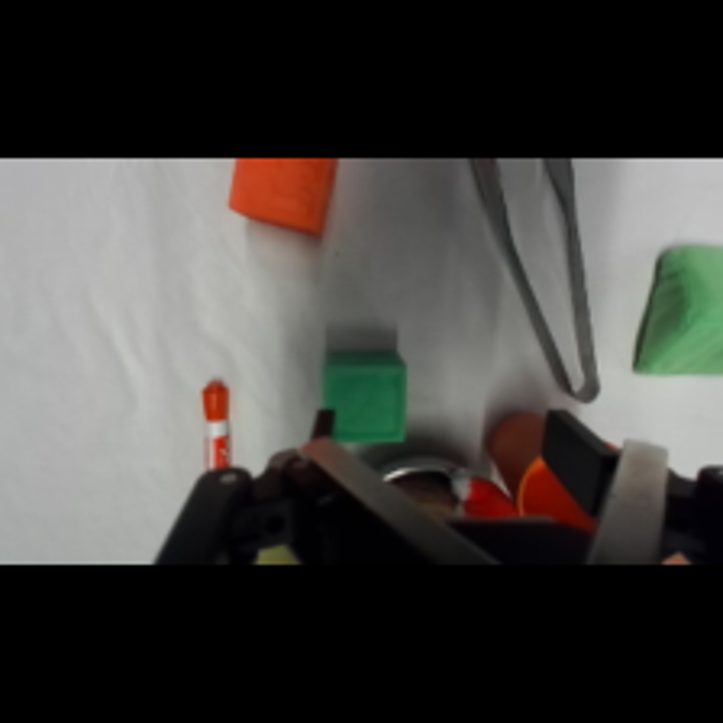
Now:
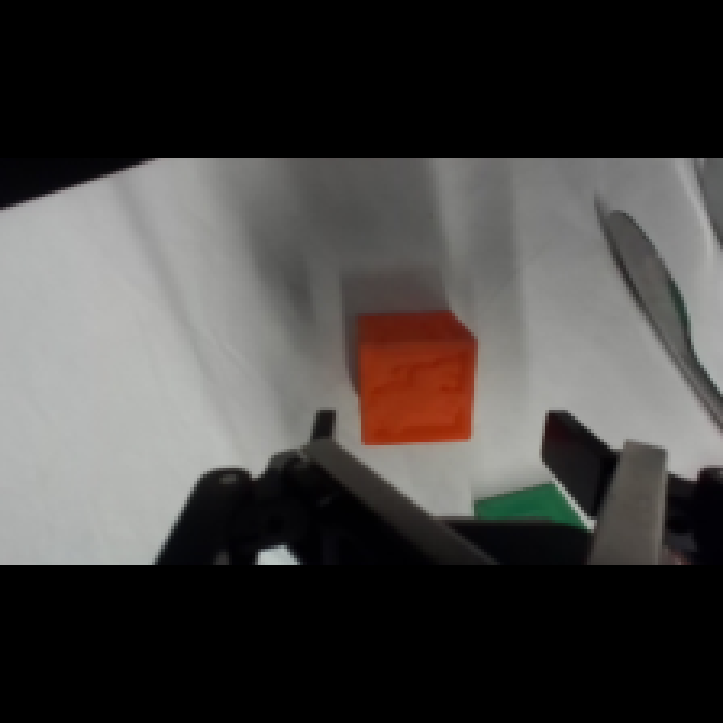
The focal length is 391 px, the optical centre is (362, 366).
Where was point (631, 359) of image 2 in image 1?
[474, 251]
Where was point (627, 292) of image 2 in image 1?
[477, 192]
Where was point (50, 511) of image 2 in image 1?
out of view
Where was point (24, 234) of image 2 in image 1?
out of view
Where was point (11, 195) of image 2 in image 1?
out of view
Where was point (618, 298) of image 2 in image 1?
[469, 195]
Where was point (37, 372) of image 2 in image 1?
out of view
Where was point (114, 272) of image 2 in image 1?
out of view
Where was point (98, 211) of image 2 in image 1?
out of view
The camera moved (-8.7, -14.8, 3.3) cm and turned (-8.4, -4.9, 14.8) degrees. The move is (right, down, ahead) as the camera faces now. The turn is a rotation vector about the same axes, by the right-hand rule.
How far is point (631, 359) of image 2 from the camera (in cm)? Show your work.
In image 1: (474, 251)
Lens distortion: small
With the camera's turn undone = (474, 251) rotated by (8.4, 4.9, -14.8) degrees = (475, 150)
Disparity in y = 150 − 359 = -209 px
Pixels from centre = 150 − 366 = -216 px
Depth = (focal length × move down − pixels from centre × move ahead) ÷ disparity = (391 × (-14.8) − (-216) × 3.3) ÷ (-209) = (-5786.8 − (-712.8)) ÷ (-209) = -5074 ÷ (-209) = 24.3 cm
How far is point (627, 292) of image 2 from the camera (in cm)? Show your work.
In image 1: (477, 192)
Lens distortion: small
With the camera's turn undone = (477, 192) rotated by (8.4, 4.9, -14.8) degrees = (464, 81)
Disparity in y = 81 − 292 = -211 px
Pixels from centre = 81 − 366 = -285 px
Depth = (focal length × move down − pixels from centre × move ahead) ÷ disparity = (391 × (-14.8) − (-285) × 3.3) ÷ (-211) = (-5786.8 − (-940.5)) ÷ (-211) = -4846.3 ÷ (-211) = 23.0 cm
